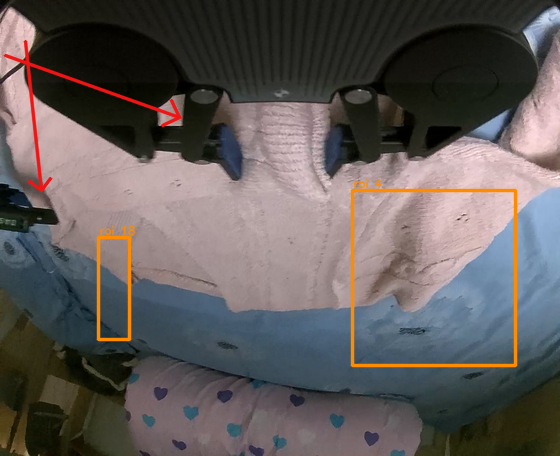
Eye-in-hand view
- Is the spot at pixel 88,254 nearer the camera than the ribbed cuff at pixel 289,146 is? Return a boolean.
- false
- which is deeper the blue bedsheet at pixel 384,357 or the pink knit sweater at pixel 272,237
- Of the blue bedsheet at pixel 384,357 and the pink knit sweater at pixel 272,237, the more remote from the camera is the blue bedsheet.
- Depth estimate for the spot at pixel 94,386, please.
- The estimated depth of the spot at pixel 94,386 from the camera is 81.9 cm.
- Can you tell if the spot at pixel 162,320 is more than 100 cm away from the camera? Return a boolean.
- false
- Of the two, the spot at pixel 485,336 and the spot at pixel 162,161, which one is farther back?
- Between the spot at pixel 485,336 and the spot at pixel 162,161, the one lying at greater depth is the spot at pixel 485,336.
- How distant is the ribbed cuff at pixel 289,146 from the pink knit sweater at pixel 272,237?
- Measured point to point, the pink knit sweater at pixel 272,237 and the ribbed cuff at pixel 289,146 are 10.3 cm apart.
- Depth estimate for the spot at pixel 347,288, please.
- In camera coordinates, the spot at pixel 347,288 has a depth of 24.7 cm.
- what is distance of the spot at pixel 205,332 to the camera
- The spot at pixel 205,332 sits 46.5 cm from the camera.
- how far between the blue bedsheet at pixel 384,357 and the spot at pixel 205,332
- The segment joining the blue bedsheet at pixel 384,357 and the spot at pixel 205,332 has a length of 33.1 cm.
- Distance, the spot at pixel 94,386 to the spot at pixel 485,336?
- Taking depth into account, the spot at pixel 94,386 and the spot at pixel 485,336 are 137.4 cm apart.
